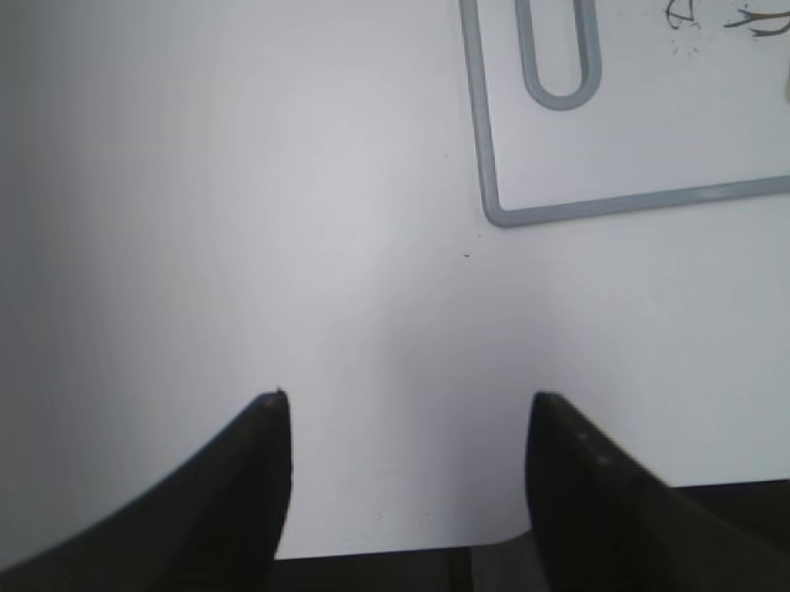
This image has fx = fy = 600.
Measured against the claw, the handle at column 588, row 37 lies right.
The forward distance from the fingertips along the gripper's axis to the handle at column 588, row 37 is 9.2 in.
